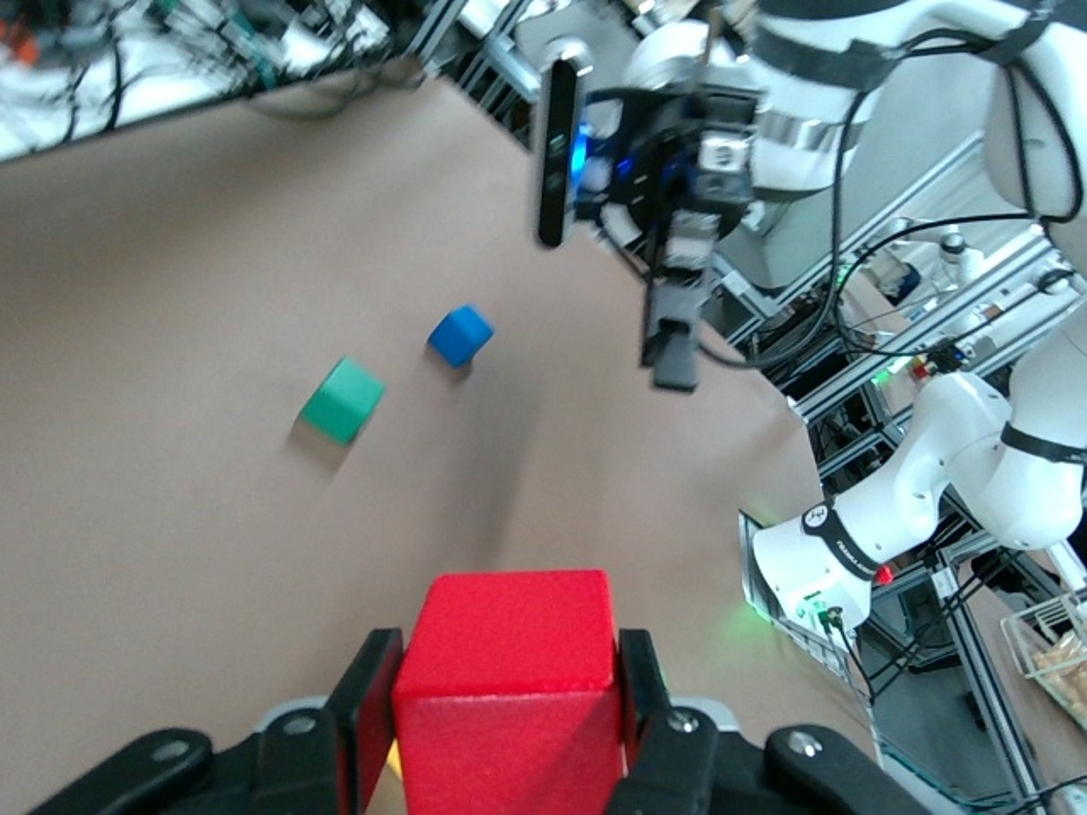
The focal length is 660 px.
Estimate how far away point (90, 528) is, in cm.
43.5
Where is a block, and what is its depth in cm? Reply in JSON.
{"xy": [506, 703], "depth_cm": 13.5}
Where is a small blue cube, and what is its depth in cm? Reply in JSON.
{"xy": [459, 338], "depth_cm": 77.2}
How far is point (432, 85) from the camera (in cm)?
134.0
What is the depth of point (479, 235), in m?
1.079
